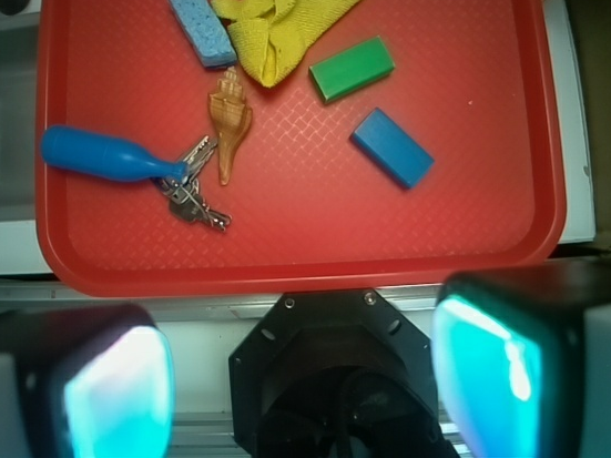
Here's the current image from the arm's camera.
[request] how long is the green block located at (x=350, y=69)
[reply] My estimate is 0.061 m.
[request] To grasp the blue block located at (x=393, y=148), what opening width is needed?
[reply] Something like 0.033 m.
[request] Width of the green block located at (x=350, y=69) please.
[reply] About 0.031 m across.
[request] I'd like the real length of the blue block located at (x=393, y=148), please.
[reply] Maybe 0.063 m.
